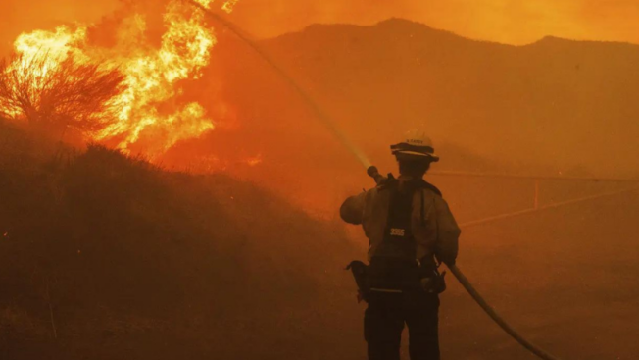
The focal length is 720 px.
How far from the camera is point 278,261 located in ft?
35.1

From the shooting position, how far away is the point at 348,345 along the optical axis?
8.18m

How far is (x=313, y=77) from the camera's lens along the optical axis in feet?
175

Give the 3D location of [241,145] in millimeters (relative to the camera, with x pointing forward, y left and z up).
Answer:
(22823, 2401, 1076)

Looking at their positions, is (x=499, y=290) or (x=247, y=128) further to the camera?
(x=247, y=128)

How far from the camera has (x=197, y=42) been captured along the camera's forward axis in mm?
15699

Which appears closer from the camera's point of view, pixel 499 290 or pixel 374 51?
pixel 499 290

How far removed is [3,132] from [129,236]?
139 inches

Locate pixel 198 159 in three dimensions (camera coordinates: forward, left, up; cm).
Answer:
(1659, 270, 47)

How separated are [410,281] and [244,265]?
496 centimetres

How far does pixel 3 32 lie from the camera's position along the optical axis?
1885 centimetres

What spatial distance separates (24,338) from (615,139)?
6091 cm

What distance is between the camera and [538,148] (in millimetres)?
54699

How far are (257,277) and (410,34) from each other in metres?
55.7

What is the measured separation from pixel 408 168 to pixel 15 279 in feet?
15.0

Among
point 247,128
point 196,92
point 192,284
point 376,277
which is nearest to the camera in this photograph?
point 376,277

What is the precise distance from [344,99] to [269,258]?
137 feet

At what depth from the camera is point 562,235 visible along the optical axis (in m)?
19.8

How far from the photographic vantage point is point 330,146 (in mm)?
28441

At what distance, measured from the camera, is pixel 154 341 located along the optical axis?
7.67 meters

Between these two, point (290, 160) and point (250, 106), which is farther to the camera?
point (250, 106)

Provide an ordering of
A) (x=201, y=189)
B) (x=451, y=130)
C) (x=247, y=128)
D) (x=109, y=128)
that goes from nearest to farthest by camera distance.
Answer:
(x=201, y=189) → (x=109, y=128) → (x=247, y=128) → (x=451, y=130)

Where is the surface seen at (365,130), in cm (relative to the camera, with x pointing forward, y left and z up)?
(4483, -285, 305)
